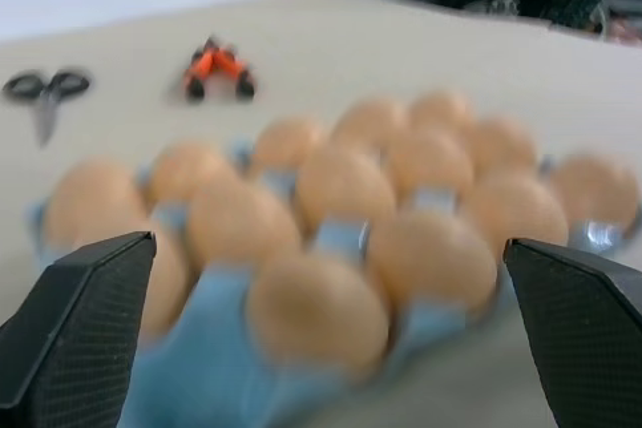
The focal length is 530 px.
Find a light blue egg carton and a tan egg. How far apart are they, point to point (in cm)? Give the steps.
Light blue egg carton: pixel (205, 403), depth ≈ 14.3 cm
Tan egg: pixel (314, 310), depth ≈ 15.0 cm
Offset in the image plane ≈ 3.9 cm
Depth offset = 15.0 - 14.3 = 0.7 cm
Distance = √(offset in the image plane² + depth offset²) = √(3.9² + 0.7²) = 4.0 cm
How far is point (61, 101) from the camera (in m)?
0.41
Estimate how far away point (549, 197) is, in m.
0.19
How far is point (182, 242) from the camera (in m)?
0.18
